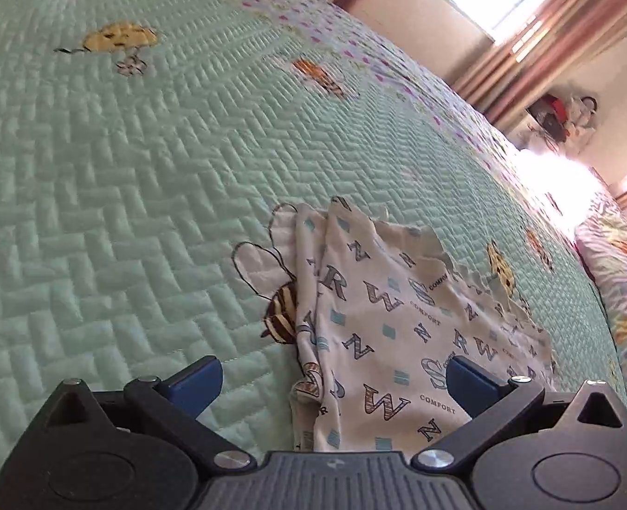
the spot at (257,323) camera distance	20 centimetres
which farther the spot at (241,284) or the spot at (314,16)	the spot at (314,16)
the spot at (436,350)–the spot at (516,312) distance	21 centimetres
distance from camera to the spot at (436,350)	26 centimetres
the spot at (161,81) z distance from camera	28 centimetres
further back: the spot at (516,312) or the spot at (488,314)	the spot at (516,312)
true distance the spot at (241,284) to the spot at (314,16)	91 centimetres
